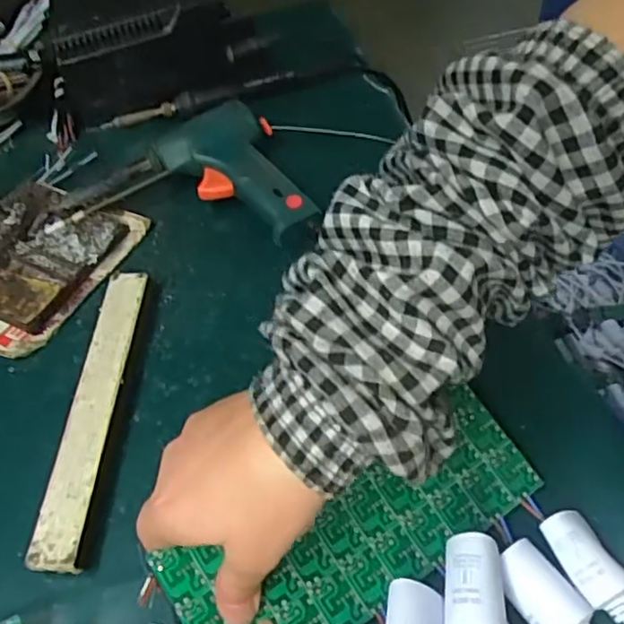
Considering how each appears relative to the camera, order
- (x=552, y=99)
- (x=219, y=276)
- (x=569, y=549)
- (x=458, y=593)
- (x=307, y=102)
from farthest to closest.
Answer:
(x=307, y=102), (x=219, y=276), (x=569, y=549), (x=458, y=593), (x=552, y=99)

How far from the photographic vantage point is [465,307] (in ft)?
0.80

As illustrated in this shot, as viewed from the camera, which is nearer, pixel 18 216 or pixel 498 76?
pixel 498 76

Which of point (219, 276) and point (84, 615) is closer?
point (84, 615)

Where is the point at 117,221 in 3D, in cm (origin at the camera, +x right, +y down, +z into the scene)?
(-15.3, -7.1, 50.0)

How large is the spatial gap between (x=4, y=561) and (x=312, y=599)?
17.1 cm

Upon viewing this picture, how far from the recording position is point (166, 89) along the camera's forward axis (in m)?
0.56

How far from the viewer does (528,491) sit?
0.34 metres

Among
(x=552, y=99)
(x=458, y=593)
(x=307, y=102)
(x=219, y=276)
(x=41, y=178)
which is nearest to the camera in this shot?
(x=552, y=99)

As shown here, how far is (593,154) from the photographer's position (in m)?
0.24

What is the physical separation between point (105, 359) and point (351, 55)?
14.55 inches

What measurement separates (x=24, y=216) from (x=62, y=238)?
0.04 metres

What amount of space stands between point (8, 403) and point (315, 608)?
23.5cm

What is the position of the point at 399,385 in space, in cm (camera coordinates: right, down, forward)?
(3.2, 2.7, 23.2)

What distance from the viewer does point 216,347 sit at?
0.43m

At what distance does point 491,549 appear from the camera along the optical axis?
288mm

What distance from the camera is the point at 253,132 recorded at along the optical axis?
51.1 cm

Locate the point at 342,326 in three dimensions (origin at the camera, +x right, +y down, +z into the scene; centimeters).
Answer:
(1.1, 0.5, 23.2)

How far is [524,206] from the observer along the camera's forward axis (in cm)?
23.6

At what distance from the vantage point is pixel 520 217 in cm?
23.8

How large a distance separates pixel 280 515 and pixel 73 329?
25.4cm

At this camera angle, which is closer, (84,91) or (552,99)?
(552,99)

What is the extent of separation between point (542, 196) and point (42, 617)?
316 mm
